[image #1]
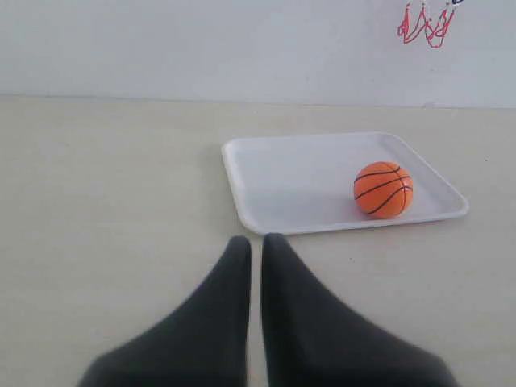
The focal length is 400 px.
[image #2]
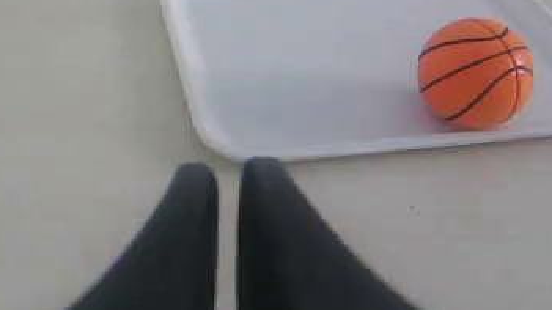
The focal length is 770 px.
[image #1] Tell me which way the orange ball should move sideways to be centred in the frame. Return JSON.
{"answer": "left"}
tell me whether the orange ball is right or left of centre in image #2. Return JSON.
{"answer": "right"}
